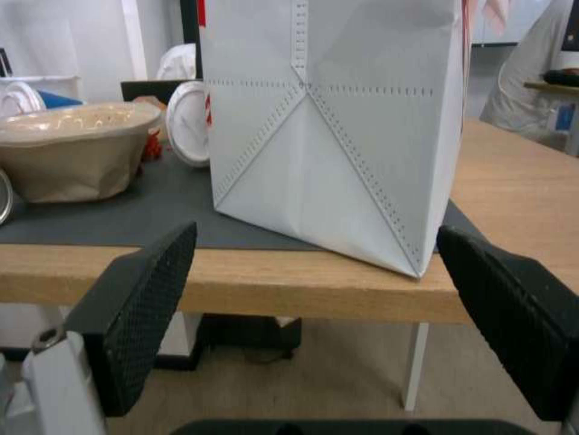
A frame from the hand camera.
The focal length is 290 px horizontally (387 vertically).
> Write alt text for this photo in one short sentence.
A robot gripper's two black fingers reach toward a cluttered wooden table.
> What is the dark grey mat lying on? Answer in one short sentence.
The dark grey mat is lying on a wooden table.
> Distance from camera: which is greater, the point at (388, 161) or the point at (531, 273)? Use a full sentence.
From the camera's viewpoint, the farther of the point at (388, 161) and the point at (531, 273) is the point at (388, 161).
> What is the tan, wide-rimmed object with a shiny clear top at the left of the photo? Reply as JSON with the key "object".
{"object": "bowl"}
